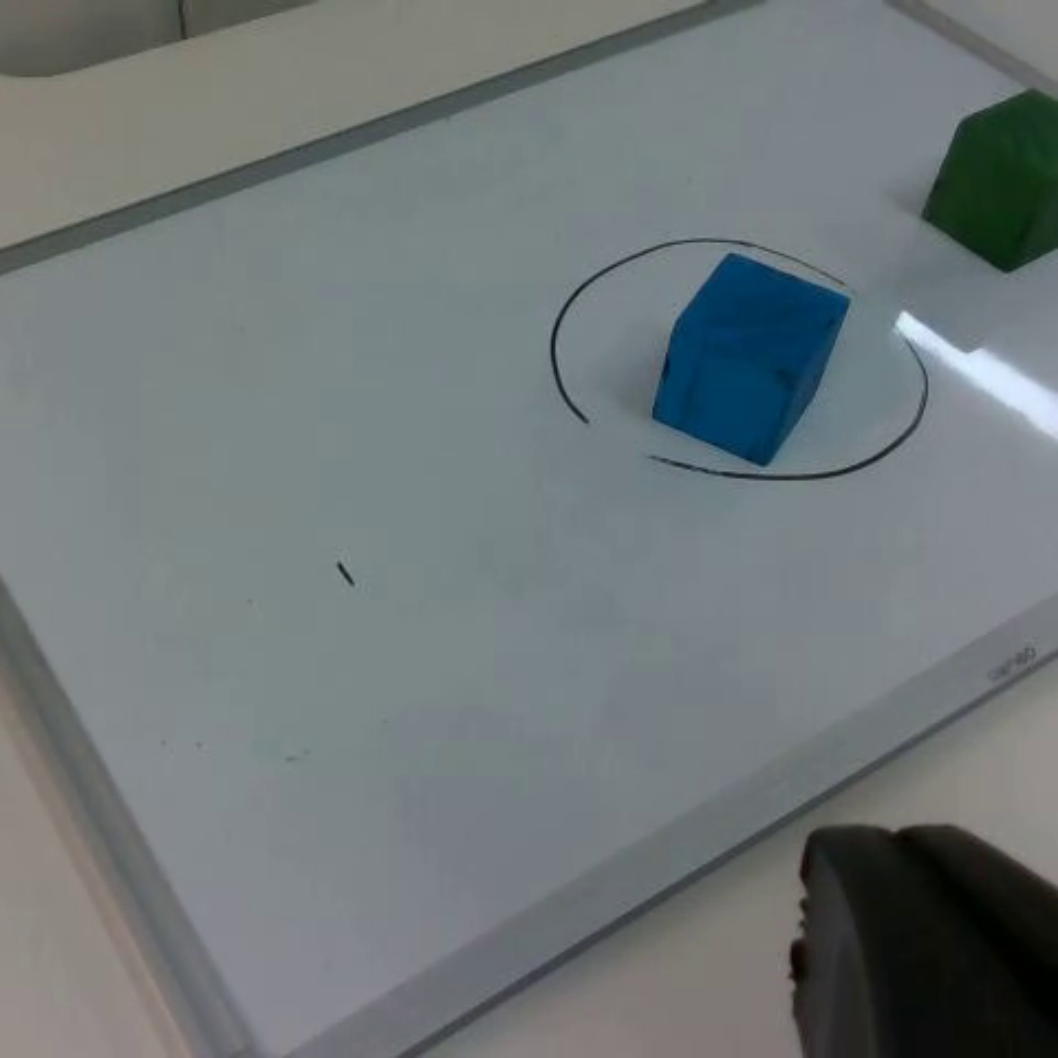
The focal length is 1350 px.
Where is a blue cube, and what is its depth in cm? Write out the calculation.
Pixel: (750, 358)
Endpoints: (710, 443), (780, 270)
Size in pixels = √((780 - 710)² + (443 - 270)²) = 187 px
True size ≈ 6.8 cm
Depth = focal length · true size / size in pixels = 1350 · 6.8 / 187 = 49.1 cm
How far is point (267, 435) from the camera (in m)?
0.53
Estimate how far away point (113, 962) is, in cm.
39.6
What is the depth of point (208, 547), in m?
0.49
